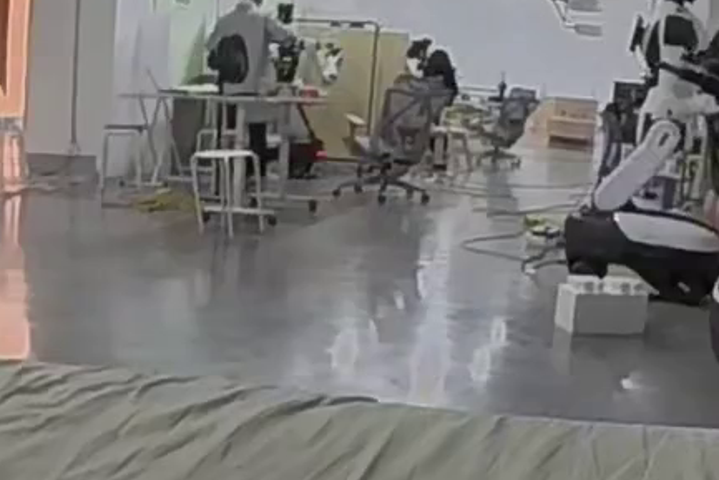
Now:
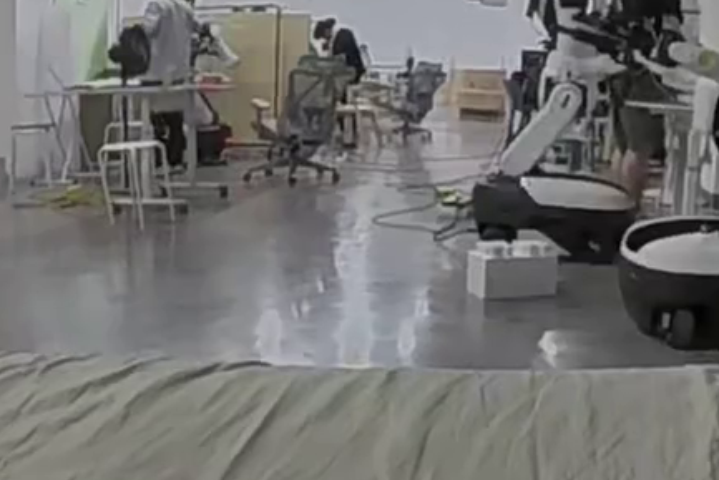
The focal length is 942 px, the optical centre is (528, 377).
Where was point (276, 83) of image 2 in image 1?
[371, 101]
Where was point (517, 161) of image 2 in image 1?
[610, 196]
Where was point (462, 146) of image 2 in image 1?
[549, 175]
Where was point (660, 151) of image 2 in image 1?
out of view
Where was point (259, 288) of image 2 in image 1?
[341, 305]
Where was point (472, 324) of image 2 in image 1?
[557, 358]
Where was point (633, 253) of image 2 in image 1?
out of view
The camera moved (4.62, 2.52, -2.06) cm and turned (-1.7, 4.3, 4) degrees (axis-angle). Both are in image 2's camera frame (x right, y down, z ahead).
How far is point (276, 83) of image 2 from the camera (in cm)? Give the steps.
Match in image 1: (371, 101)
Lens distortion: too large to triangulate
Depth by eye ≈ 639.2 cm
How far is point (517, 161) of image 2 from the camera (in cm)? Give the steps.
Match in image 1: (610, 196)
Lens distortion: small
Corrected for the turn = (610, 196) rotated by (1.7, -4.3, -4) degrees = (526, 165)
Shift in x = 526 - 517 = 9 px, too small to triangulate
Depth by eye ≈ 410.7 cm
